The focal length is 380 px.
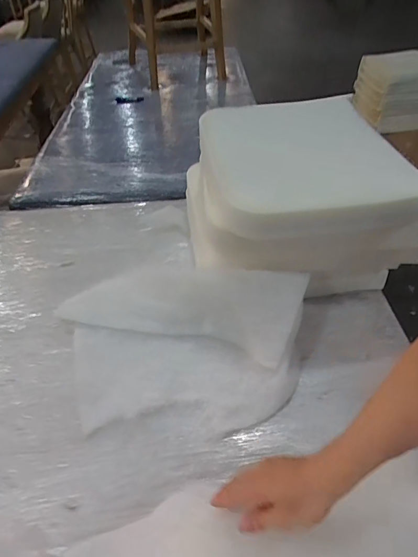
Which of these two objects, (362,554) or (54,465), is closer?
(362,554)

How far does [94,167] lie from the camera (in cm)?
130.6

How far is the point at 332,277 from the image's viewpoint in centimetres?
82.8

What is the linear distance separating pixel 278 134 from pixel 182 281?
571mm

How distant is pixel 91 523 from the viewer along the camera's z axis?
0.574 m

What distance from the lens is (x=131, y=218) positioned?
1095 millimetres

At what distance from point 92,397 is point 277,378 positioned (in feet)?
1.135

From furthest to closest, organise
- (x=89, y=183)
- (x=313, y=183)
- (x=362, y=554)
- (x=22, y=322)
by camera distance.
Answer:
1. (x=89, y=183)
2. (x=313, y=183)
3. (x=22, y=322)
4. (x=362, y=554)

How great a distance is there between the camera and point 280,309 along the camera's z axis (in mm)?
725

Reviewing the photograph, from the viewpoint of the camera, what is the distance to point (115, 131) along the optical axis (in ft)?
5.032

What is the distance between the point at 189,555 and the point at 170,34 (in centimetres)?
225.8

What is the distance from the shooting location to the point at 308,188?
46.85 inches

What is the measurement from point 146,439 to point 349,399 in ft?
1.237

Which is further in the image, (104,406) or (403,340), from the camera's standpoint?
(403,340)

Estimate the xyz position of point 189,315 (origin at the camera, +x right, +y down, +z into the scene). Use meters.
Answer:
(-0.039, 0.077, 0.784)

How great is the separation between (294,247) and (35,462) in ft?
1.940

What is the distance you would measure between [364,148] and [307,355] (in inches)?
22.81

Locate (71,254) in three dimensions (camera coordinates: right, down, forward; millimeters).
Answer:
(-363, -63, 1006)

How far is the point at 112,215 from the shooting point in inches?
44.29

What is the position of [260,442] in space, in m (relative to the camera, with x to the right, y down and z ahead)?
(0.088, 0.282, 0.655)

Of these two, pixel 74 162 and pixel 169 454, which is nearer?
pixel 169 454

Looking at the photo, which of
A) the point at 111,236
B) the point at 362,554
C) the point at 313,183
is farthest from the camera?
the point at 313,183

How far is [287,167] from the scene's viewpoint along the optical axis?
1116 mm
